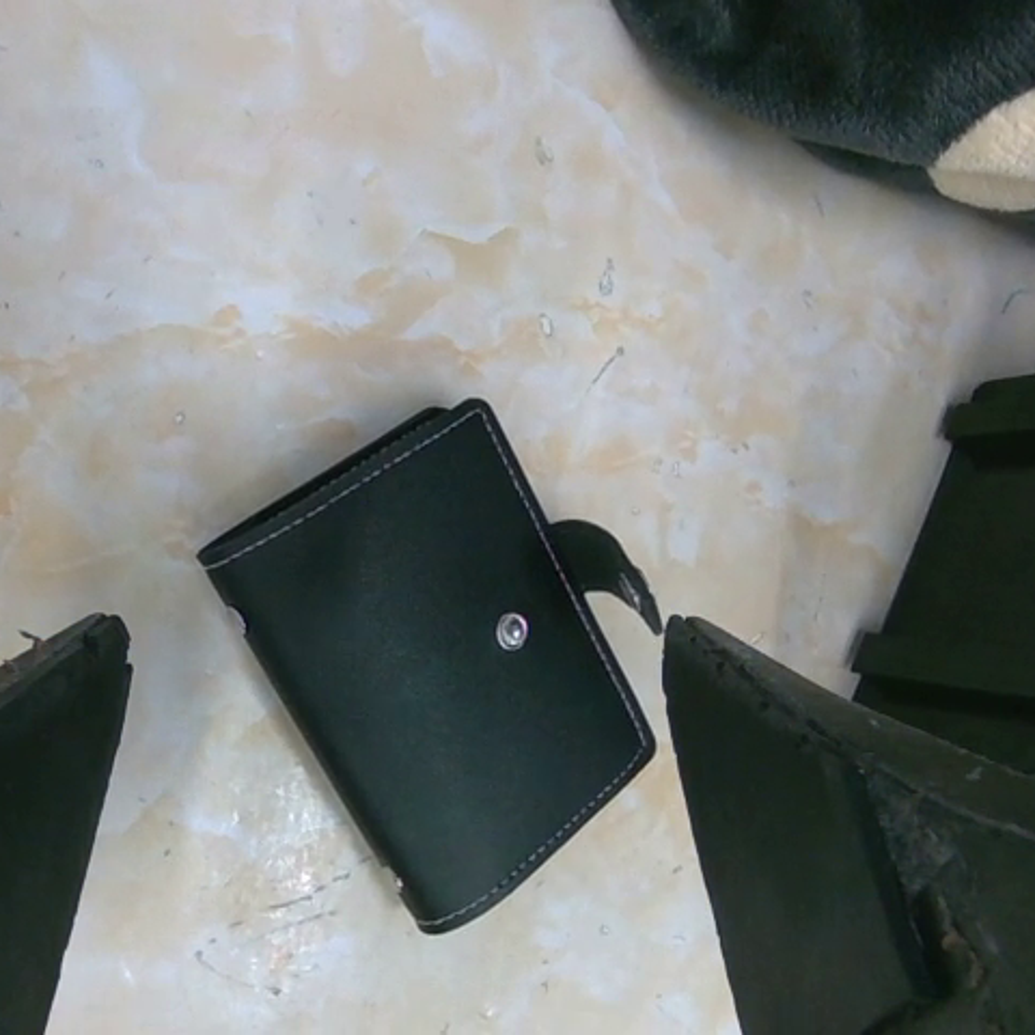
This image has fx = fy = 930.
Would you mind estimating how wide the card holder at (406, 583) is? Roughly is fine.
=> About 0.09 m, judging by the image.
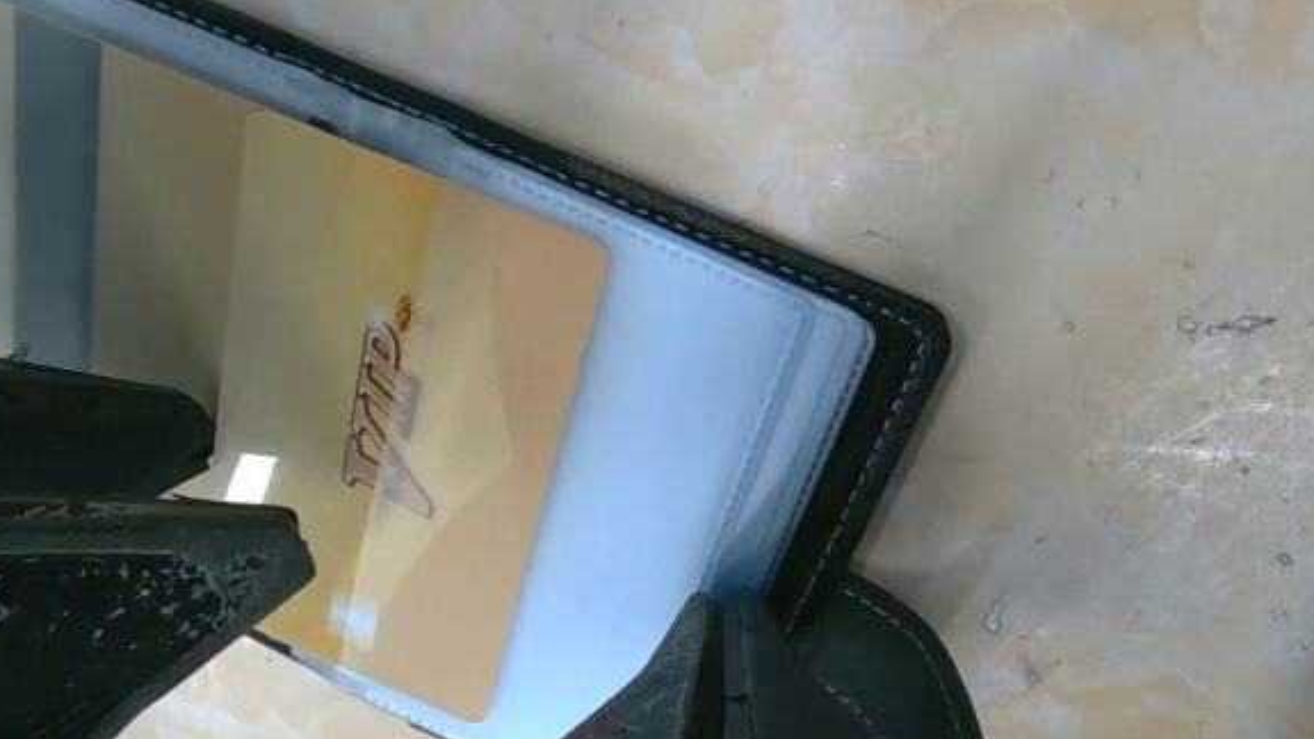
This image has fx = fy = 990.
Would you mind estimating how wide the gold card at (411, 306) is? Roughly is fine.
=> About 0.06 m, judging by the image.
